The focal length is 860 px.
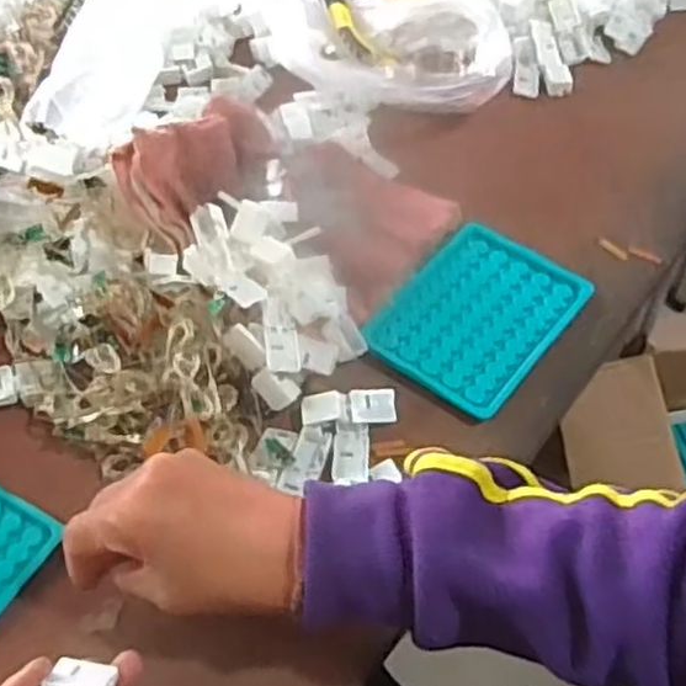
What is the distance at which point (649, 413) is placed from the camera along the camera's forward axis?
1153mm

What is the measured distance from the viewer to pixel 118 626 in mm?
431

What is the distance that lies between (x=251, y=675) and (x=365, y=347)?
0.669 ft

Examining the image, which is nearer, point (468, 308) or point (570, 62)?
point (468, 308)

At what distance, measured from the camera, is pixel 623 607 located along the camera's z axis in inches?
13.17

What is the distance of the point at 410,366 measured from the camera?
522 mm

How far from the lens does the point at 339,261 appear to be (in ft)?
1.817

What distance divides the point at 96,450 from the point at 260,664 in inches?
6.15

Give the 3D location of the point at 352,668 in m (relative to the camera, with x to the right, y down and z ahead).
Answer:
(0.005, 0.159, 0.419)

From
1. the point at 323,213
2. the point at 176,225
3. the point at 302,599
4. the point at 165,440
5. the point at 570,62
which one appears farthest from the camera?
the point at 570,62

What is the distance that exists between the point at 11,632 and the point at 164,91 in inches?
17.92

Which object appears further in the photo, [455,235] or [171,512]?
[455,235]

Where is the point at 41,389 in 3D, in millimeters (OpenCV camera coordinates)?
(-179, 28, 494)

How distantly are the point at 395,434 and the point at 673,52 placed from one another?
1.458 ft

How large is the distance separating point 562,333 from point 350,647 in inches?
9.34

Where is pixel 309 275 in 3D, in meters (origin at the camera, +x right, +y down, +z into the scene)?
(-0.021, -0.042, 0.535)

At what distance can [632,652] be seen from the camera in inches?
13.34

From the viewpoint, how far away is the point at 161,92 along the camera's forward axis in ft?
2.310

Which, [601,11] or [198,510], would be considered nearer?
[198,510]

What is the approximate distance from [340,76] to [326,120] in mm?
61

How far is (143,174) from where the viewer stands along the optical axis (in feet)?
1.693

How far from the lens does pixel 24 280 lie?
51.7 centimetres

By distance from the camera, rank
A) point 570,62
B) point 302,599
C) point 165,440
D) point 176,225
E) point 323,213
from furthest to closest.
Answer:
point 570,62
point 323,213
point 176,225
point 165,440
point 302,599
